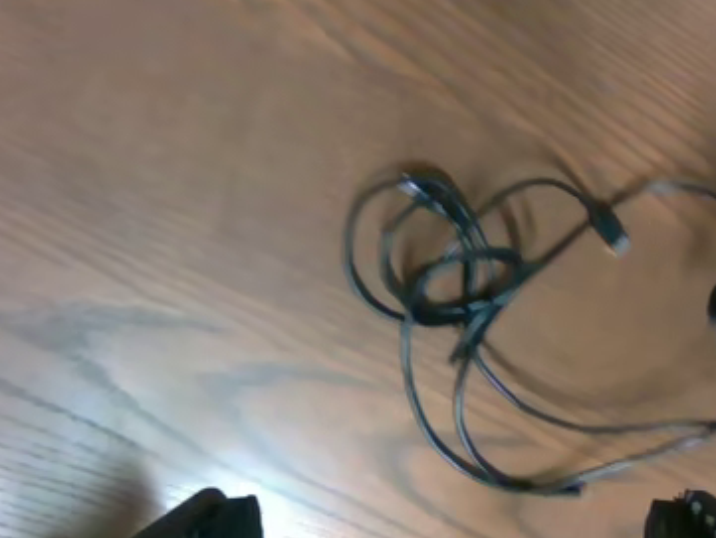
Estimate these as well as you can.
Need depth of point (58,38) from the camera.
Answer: Close to 390 millimetres.
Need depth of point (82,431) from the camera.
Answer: Close to 395 millimetres.
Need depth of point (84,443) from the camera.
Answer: Close to 395 millimetres.
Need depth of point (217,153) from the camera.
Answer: Close to 401 millimetres.
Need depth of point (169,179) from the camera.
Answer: Close to 398 millimetres.
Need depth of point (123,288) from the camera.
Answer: Close to 396 millimetres.
